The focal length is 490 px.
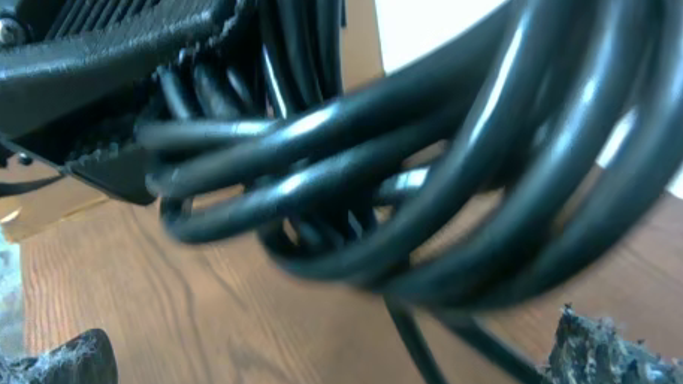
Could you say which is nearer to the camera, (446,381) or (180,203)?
(180,203)

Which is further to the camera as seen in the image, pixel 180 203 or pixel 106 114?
pixel 106 114

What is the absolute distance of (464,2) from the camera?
2.680 feet

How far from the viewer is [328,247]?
0.082 m

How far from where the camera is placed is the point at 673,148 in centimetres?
5.5

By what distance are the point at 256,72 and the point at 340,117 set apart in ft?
0.116

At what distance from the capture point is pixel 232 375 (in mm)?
521

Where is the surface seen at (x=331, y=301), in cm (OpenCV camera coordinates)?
(-1.3, 13.3, 58.9)

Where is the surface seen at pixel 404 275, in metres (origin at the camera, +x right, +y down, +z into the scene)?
(0.009, 0.013, 0.073)

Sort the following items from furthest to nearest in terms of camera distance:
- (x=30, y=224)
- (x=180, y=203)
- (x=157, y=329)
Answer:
(x=30, y=224), (x=157, y=329), (x=180, y=203)

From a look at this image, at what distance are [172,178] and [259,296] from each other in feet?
1.795

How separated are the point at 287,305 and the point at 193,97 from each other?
52.2cm

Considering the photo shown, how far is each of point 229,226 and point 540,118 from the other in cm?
5.1

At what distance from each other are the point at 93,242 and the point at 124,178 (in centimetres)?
72.8

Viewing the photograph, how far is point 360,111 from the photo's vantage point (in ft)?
0.234

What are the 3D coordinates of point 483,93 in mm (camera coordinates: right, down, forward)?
(18, -13, 63)

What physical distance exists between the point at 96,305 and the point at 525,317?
55.1cm

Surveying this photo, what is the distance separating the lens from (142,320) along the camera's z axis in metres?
0.612

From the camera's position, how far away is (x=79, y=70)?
0.329 feet

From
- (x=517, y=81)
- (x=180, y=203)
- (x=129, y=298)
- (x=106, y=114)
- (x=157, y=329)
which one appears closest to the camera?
(x=517, y=81)

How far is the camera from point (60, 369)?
73 millimetres

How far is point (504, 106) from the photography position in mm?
62
